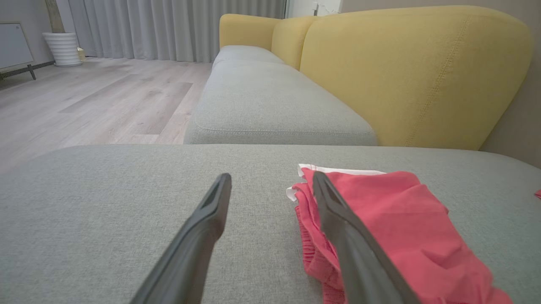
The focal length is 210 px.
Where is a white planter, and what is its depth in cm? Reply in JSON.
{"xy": [61, 41], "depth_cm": 222.6}
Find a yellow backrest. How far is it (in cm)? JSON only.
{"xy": [423, 66], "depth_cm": 51.4}
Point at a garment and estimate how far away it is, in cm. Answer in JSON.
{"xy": [400, 212], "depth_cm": 16.9}
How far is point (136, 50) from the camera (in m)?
3.072
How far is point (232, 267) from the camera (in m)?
0.178
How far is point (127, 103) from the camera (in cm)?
150.7
